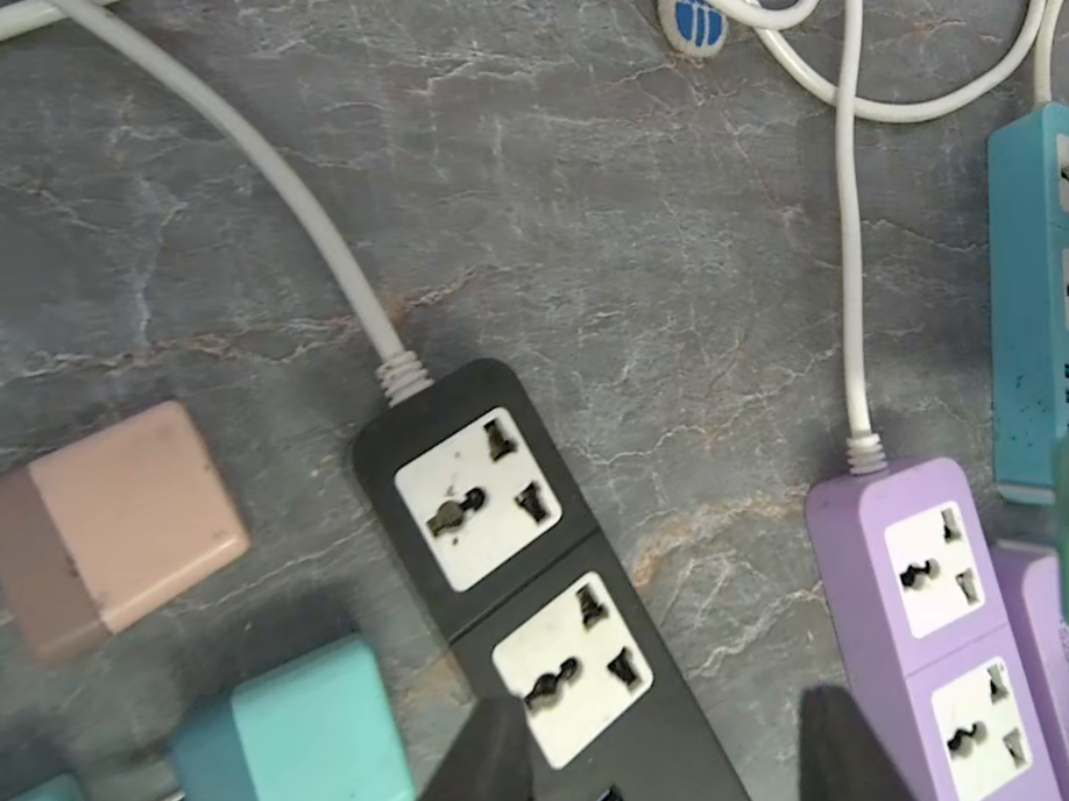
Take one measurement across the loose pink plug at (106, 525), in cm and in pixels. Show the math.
Physical span ≈ 4.1 cm
Opposite edges: (67, 446), (150, 613)
Span in the image = √((150 − 67)² + (613 − 446)²) = 186 px
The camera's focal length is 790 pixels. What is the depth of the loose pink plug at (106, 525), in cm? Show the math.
Depth = focal length × physical span ÷ span in the image = 790 × 4.1 ÷ 186 = 17.4 cm
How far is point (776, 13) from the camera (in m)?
0.31
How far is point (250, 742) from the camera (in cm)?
18.2
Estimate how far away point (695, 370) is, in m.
0.28
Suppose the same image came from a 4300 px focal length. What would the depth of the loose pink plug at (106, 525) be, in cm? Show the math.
Depth = focal length × physical span ÷ span in the image = 4300 × 4.1 ÷ 186 = 94.8 cm
